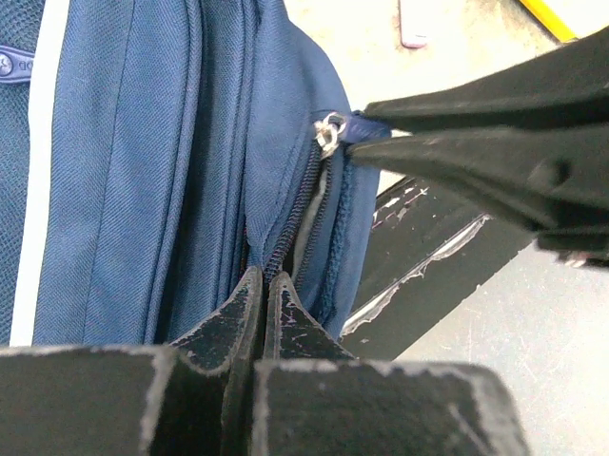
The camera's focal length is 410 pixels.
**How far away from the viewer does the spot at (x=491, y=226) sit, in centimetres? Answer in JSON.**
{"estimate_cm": 38.5}

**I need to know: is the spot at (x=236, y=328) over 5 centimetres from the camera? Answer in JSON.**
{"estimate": true}

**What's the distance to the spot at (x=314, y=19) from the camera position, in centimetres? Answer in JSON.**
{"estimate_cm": 32.4}

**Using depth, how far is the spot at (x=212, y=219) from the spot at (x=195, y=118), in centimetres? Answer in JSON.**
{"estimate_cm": 4.0}

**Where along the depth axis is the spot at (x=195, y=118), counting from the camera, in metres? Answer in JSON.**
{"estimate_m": 0.150}

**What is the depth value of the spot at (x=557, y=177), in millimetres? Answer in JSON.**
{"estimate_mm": 112}

